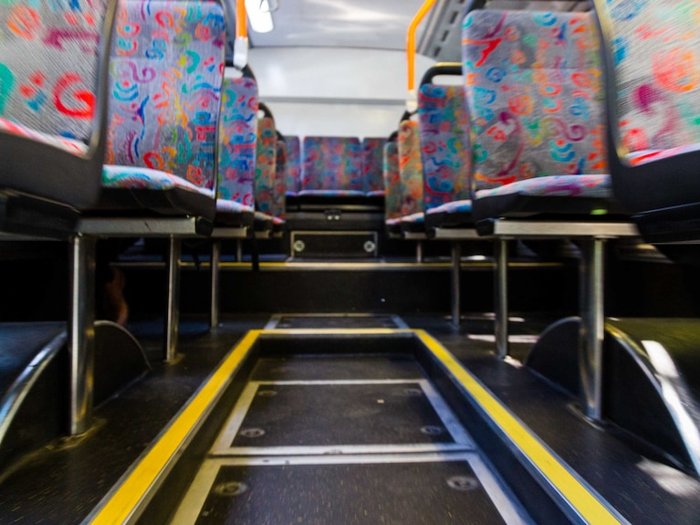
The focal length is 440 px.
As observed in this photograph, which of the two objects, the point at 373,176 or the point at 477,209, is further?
the point at 373,176

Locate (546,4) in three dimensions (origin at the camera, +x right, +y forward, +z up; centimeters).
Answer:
(214, 481, 282)

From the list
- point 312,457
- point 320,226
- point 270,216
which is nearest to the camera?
point 312,457

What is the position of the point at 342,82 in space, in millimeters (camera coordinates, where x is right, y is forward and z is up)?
(-97, 6006, 2429)

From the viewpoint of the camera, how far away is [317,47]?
19.8ft

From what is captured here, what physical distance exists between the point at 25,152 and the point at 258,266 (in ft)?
6.71

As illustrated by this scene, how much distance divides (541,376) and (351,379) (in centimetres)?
65

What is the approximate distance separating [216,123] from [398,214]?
207 centimetres

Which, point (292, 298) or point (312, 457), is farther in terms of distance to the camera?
point (292, 298)

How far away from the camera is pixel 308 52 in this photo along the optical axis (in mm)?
6017

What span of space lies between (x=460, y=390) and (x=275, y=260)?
2036mm

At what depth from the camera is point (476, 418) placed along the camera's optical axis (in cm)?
108

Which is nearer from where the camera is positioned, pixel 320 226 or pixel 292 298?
pixel 292 298

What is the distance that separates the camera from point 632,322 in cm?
112

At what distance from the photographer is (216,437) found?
1139 millimetres

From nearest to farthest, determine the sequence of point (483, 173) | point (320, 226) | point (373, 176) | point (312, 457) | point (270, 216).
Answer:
point (312, 457) → point (483, 173) → point (270, 216) → point (320, 226) → point (373, 176)

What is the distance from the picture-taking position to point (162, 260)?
2.72 meters

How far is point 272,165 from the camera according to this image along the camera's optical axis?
2.84 metres

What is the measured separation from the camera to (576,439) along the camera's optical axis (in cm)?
88

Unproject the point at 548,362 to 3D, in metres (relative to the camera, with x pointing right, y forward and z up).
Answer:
(0.57, 1.27, -0.29)

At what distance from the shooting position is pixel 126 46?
1425 millimetres

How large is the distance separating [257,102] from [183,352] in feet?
3.91

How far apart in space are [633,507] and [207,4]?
1677 mm
